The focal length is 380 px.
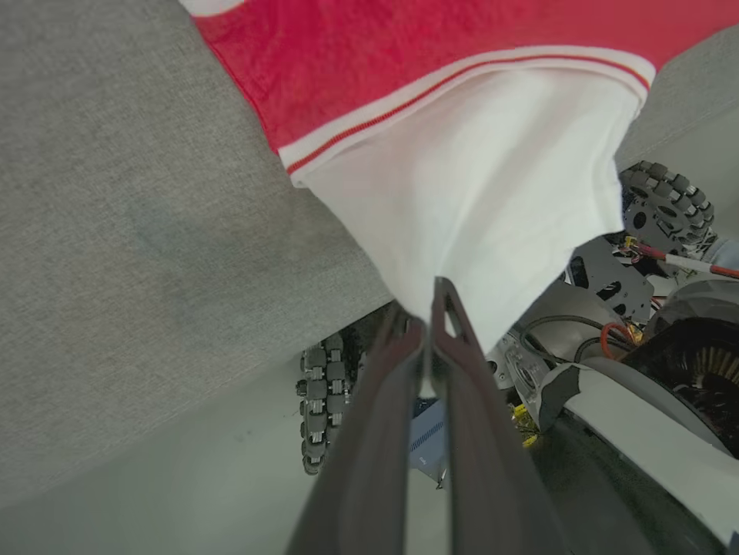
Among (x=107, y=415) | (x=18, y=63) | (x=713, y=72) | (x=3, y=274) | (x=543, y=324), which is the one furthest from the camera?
(x=543, y=324)

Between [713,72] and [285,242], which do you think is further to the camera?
[713,72]

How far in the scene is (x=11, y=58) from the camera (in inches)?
5.78

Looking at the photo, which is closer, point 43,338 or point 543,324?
point 43,338

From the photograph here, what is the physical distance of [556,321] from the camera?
1.268 ft

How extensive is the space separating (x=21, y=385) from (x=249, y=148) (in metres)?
0.156

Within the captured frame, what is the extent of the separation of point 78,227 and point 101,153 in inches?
1.34

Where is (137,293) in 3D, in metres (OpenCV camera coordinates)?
(-0.110, 0.007, 0.191)

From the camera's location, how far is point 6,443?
20.0 centimetres

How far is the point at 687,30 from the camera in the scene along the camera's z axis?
20.2 cm

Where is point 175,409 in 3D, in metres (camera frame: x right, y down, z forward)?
(-0.102, 0.070, 0.213)

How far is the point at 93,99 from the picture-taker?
0.158 metres

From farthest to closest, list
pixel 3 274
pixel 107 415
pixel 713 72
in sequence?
pixel 713 72
pixel 107 415
pixel 3 274

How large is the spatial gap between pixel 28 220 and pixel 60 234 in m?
0.012

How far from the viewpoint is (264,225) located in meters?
0.195

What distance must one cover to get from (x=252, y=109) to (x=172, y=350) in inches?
4.93

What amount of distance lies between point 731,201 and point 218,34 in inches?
40.03

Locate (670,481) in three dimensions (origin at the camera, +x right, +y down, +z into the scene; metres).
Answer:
(0.161, 0.111, 0.183)

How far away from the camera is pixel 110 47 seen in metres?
0.152

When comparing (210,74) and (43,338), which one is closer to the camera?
(210,74)

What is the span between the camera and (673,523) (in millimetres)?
175

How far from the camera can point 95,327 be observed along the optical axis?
191 mm

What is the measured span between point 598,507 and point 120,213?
30.1cm
